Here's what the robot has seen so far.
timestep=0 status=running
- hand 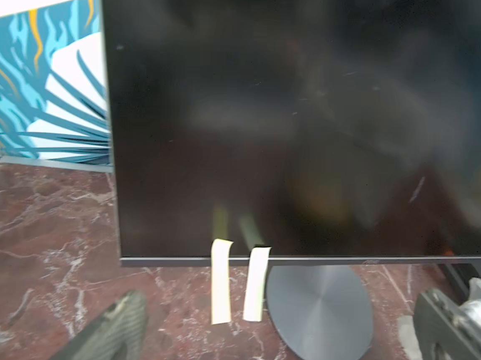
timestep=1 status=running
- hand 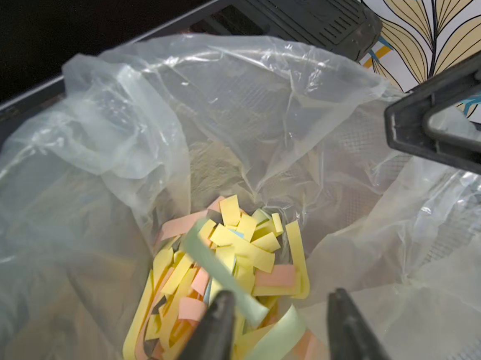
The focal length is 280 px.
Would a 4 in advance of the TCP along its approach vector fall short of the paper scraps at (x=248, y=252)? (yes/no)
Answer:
Yes
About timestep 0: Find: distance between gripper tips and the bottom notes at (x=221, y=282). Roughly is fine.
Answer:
About 8 in
